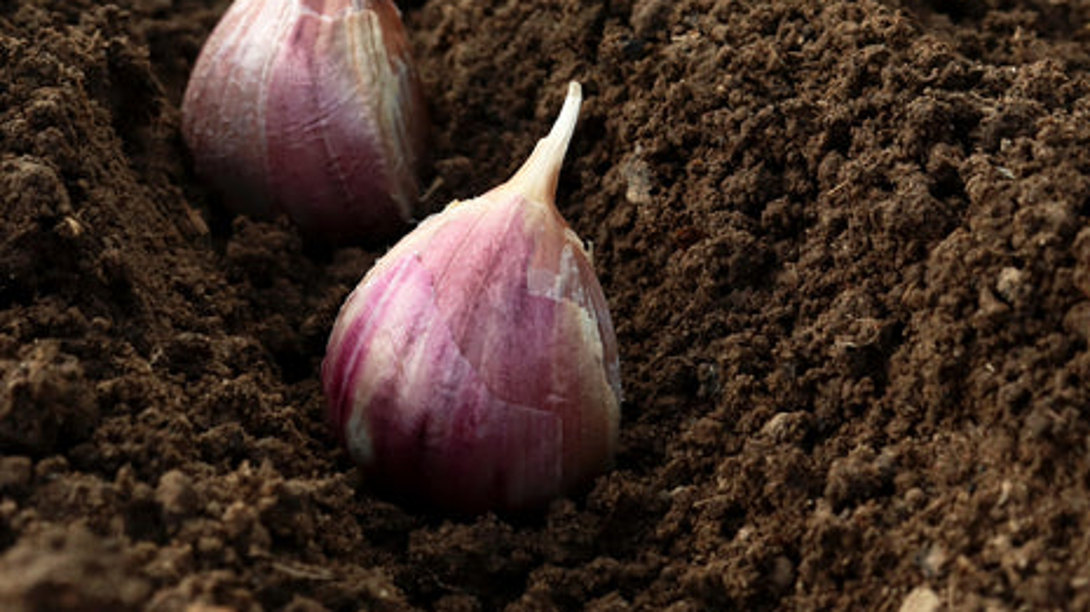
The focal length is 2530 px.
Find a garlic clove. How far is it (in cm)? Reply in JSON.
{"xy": [481, 352], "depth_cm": 23.8}
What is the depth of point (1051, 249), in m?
0.239
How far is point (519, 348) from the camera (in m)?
0.239
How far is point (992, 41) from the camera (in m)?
0.280
